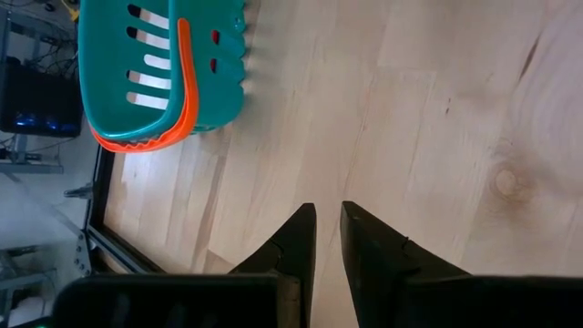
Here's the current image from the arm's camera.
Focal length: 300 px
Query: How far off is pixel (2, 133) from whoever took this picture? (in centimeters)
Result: 240.5
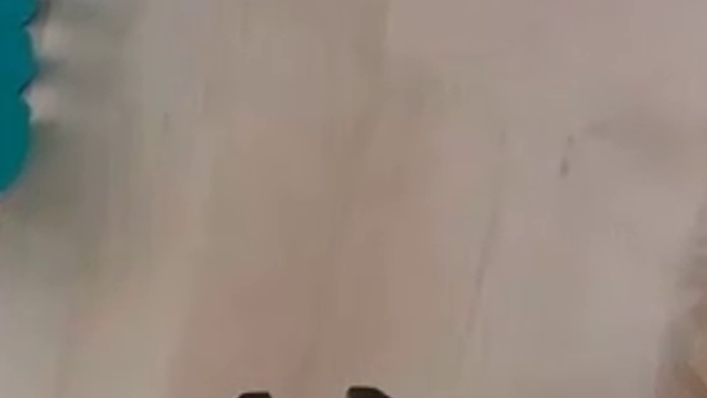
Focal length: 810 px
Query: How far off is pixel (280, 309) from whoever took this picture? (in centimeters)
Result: 25.4
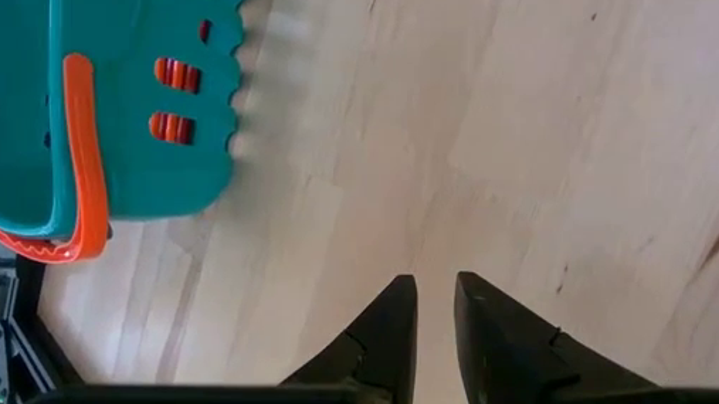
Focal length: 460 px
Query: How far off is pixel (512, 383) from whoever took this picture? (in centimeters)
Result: 6.4
